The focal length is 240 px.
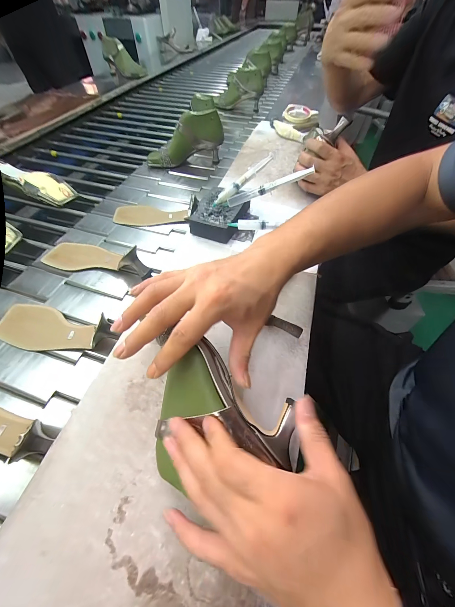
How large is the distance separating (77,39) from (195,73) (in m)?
0.853

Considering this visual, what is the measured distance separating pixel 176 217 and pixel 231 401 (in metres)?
0.480

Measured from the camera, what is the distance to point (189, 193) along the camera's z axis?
0.657m

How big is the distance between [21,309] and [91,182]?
439mm

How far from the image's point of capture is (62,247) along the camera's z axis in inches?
20.19

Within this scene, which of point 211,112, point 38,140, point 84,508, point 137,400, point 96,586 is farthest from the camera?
point 38,140

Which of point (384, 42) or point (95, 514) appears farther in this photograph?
point (384, 42)

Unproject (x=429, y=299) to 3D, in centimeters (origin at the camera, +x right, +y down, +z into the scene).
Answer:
(73.5, -1.4, 88.3)

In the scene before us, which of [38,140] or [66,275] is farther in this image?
[38,140]

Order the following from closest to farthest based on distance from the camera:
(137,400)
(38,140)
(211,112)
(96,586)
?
(96,586) < (137,400) < (211,112) < (38,140)

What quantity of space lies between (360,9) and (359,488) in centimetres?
75.1

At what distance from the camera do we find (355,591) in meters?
0.141

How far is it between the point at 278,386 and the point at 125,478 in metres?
0.188

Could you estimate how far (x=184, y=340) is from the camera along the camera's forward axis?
0.669 feet

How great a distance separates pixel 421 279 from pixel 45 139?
4.358 ft

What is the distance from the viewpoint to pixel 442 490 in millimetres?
234

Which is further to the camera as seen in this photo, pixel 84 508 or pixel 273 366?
pixel 273 366

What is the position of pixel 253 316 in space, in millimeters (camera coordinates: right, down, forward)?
(24, 13, 229)

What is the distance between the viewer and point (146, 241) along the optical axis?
539 mm

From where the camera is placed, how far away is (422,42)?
0.529 metres

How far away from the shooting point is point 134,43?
162.6 cm

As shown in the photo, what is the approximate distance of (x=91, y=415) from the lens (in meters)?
0.272

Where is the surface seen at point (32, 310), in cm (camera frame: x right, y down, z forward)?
(-33.6, 1.2, 41.8)
